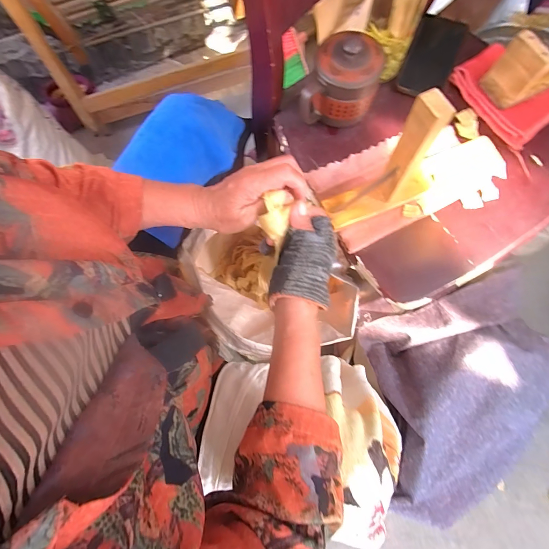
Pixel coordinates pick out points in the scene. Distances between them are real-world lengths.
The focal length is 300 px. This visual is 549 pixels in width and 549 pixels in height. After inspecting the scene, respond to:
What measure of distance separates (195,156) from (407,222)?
0.337 m

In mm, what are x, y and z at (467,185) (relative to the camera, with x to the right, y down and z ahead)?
(275, -128, 432)

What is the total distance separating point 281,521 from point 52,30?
1068 mm

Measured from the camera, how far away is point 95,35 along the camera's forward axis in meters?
0.778

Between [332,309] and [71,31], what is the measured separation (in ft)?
2.947

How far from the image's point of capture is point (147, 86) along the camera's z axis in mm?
775

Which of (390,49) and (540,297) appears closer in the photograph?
(390,49)

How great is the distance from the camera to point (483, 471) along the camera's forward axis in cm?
57.3

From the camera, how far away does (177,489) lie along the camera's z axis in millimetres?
215

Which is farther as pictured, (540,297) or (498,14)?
(540,297)

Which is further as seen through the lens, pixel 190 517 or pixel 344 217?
pixel 344 217

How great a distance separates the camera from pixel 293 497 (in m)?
0.257

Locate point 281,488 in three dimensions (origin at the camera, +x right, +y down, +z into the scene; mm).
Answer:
(6, 183, 259)

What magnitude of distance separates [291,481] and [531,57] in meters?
0.572

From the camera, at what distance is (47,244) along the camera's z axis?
0.210 metres

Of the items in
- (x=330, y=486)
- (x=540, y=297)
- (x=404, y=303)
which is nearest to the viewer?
(x=330, y=486)

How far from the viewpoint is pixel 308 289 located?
0.296 m

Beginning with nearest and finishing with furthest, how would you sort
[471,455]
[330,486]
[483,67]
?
[330,486] → [483,67] → [471,455]

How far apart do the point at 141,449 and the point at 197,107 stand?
18.21 inches

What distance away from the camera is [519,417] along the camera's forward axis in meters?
0.552

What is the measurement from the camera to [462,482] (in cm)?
56.4

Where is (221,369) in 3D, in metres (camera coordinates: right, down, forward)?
(-0.078, 0.140, 0.447)

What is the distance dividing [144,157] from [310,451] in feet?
1.474
